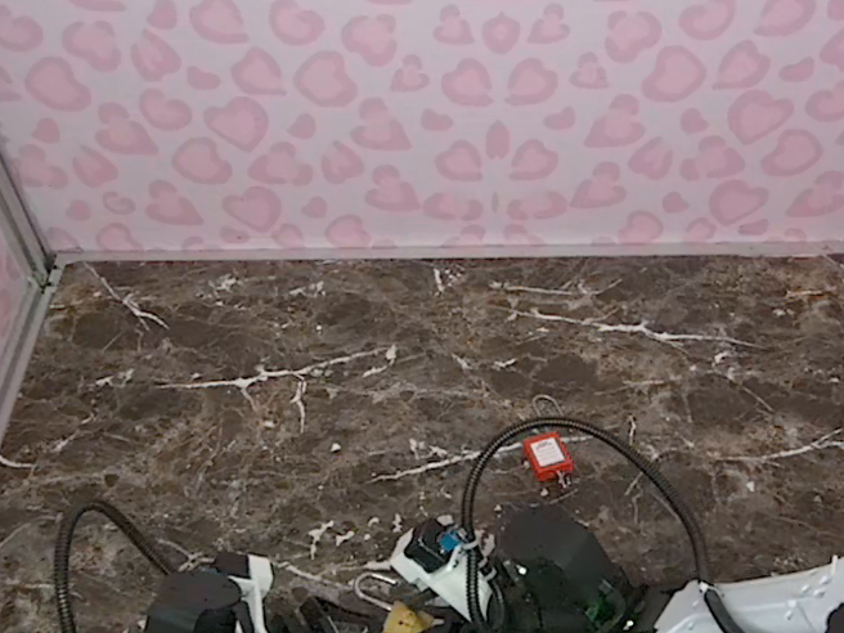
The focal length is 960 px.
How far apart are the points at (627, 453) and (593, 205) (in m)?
0.532
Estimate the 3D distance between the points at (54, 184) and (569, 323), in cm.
65.3
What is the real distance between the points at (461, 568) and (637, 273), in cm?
56.7
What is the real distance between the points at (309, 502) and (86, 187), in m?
0.503
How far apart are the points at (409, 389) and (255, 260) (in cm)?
28.6
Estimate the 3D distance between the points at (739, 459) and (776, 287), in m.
0.268
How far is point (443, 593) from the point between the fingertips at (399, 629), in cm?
10.7
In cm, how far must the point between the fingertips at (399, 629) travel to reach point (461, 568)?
13.5
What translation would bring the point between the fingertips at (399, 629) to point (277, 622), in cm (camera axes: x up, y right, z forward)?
3.6, -9.2, -9.7
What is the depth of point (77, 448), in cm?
105.0
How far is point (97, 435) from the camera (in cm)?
106.2
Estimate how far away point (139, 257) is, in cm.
125.4
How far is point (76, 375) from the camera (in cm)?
111.4
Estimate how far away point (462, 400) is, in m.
1.088
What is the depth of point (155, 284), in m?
1.209
